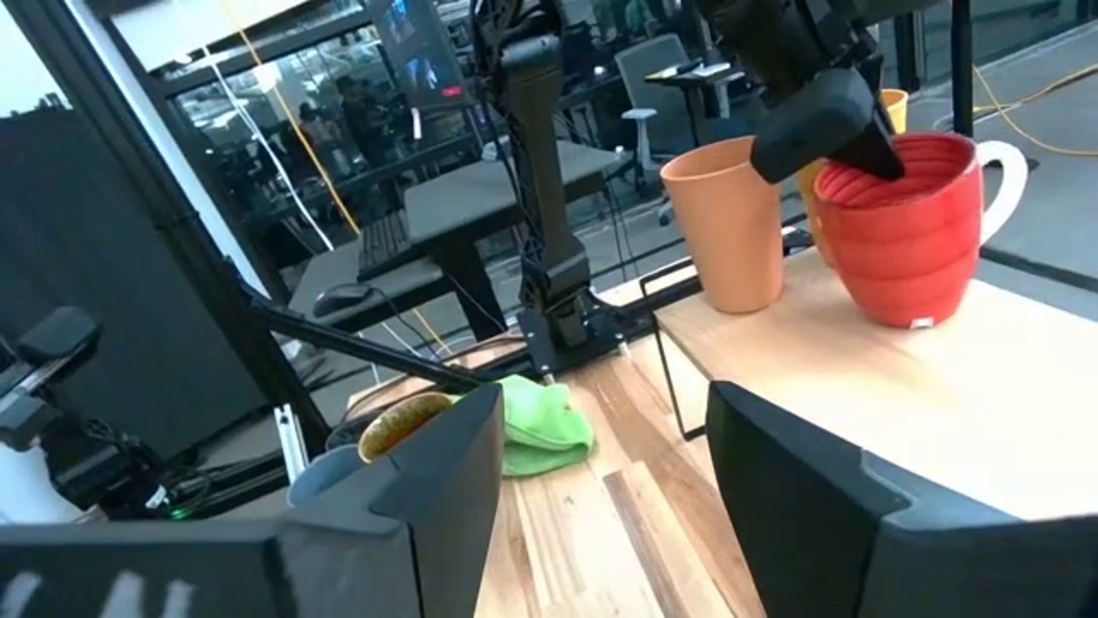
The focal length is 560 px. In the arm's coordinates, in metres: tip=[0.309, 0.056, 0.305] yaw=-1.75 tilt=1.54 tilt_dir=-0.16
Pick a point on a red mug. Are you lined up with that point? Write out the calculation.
Red mug: pixel (901, 227)
Going straight down, the gripper lands: below the image
Gap right in the image ≈ 0.169 m
Gap up in the image ≈ 0.226 m
Image right, in the arm's axes = (cos(yaw), sin(yaw)) = (cos(-1.75), sin(-1.75)) = (-0.178, -0.984)
Image up, in the arm's axes = (-sin(yaw), cos(yaw)) = (0.984, -0.178)
Move = gap right · image right + gap up · image up = 0.169 · (-0.178, -0.984) + 0.226 · (0.984, -0.178) = (0.192, -0.207) m
New position = tip + move = (0.309, 0.056) + (0.192, -0.207) = (0.501, -0.151) m
Length of the move = √(0.192² + (-0.207)²) = 0.282 m
Lined up (within 0.02 m)? 0.282 ≥ 0.02, so no
